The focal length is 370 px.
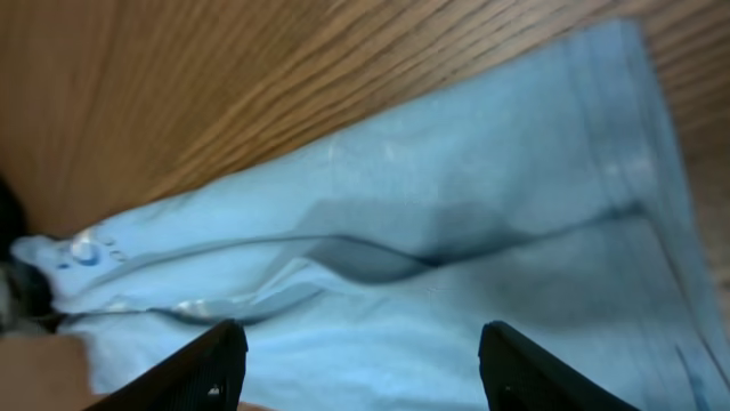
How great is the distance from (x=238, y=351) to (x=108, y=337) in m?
0.49

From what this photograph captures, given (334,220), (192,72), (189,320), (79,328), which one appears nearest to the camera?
(334,220)

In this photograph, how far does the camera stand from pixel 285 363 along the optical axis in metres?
0.29

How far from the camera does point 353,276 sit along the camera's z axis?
8.41 inches

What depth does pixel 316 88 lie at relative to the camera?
7.66 inches

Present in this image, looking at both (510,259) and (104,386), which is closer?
(510,259)

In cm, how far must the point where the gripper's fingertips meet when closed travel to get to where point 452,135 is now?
10.1

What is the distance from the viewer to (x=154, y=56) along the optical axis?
25.3 cm

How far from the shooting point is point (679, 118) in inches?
4.86

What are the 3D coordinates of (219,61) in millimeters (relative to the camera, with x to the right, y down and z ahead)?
(-86, -87, 223)

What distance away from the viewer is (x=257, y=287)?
0.27 meters

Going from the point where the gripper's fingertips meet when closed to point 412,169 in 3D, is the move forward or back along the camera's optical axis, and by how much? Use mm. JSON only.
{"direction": "forward", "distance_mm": 82}

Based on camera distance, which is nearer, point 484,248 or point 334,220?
point 484,248

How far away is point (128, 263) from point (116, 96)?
0.17m

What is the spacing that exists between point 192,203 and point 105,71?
0.13m

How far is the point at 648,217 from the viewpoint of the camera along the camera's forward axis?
0.450 ft

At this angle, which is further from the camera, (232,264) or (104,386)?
(104,386)

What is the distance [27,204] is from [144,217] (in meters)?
0.29

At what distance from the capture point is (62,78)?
1.078 feet

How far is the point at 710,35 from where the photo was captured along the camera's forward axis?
114 mm

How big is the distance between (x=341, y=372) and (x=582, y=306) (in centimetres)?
16.8

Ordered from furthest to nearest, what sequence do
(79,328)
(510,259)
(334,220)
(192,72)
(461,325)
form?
(79,328) > (192,72) > (334,220) > (461,325) > (510,259)

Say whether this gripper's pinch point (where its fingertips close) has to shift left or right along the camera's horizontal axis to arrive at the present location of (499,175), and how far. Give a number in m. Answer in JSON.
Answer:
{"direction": "right", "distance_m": 0.059}

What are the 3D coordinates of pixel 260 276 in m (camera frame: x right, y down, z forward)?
(-0.074, 0.053, 0.270)

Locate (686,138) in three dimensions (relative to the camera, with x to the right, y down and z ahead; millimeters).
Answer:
(110, -22, 124)

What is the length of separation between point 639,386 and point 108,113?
1.296 ft

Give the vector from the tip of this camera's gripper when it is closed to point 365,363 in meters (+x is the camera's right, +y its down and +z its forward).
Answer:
(0.003, 0.071, 0.151)
